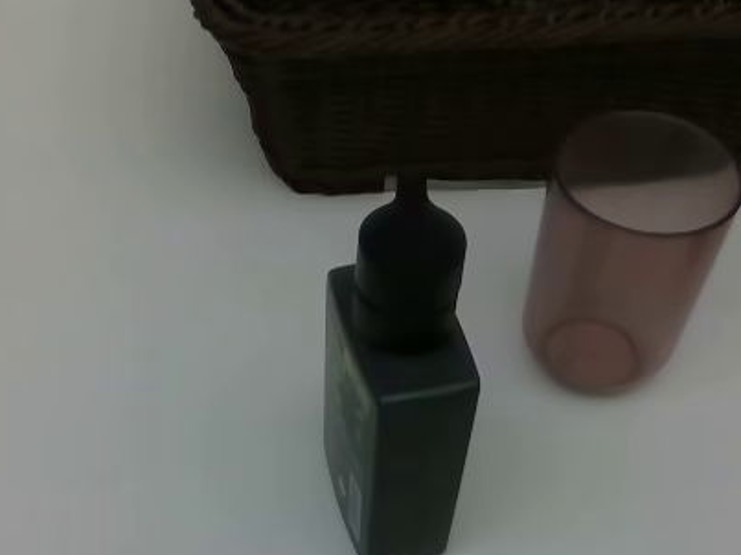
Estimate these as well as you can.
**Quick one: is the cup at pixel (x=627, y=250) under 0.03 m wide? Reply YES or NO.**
NO.

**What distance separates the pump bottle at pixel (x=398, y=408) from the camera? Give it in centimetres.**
~33.5 cm.

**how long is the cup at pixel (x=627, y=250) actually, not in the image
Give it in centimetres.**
~11.2 cm.

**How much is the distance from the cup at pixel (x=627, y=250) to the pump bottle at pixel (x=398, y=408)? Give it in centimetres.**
~11.3 cm.

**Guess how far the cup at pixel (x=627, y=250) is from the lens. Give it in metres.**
~0.390 m.

